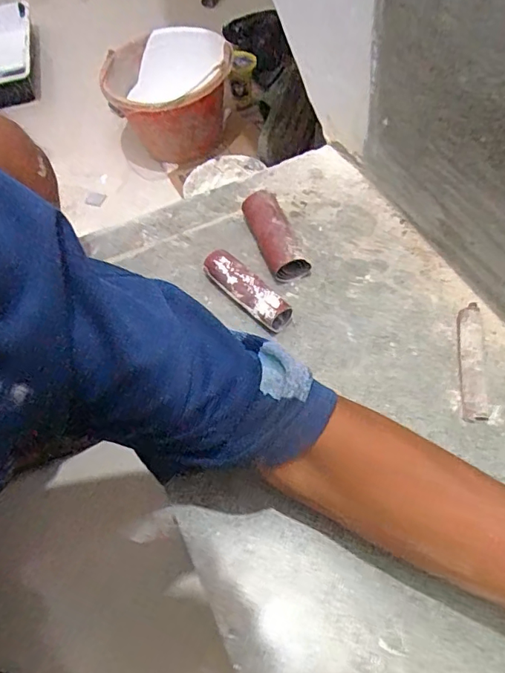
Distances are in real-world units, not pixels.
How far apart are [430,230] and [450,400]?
17.7 centimetres

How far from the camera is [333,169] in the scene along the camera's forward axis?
0.567 meters

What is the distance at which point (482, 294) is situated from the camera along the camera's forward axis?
1.438 feet

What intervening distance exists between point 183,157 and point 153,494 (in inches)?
28.39

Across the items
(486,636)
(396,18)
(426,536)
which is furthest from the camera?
(396,18)

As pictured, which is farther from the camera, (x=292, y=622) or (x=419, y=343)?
(x=419, y=343)

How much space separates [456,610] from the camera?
312mm

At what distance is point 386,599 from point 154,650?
1.178ft

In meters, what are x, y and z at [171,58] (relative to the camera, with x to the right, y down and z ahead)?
(-0.163, -0.558, 0.990)

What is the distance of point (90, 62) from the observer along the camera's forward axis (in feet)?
5.672

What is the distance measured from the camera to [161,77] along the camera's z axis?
3.301 feet

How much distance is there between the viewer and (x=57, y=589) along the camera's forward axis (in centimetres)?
58.0

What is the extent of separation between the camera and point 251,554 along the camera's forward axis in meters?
0.336

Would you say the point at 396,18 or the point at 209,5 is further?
the point at 209,5

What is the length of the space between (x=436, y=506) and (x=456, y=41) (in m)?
0.334

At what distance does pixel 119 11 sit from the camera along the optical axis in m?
1.654

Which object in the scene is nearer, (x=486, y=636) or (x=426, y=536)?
(x=426, y=536)

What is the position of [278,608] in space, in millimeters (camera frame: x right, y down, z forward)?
(17, 176, 318)

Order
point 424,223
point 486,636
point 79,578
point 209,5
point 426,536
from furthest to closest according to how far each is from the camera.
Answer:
point 209,5 > point 79,578 > point 424,223 > point 486,636 > point 426,536

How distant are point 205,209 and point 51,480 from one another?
395 mm

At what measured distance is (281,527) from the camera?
34.6 centimetres

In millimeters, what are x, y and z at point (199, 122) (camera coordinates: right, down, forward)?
(-109, -439, 1011)
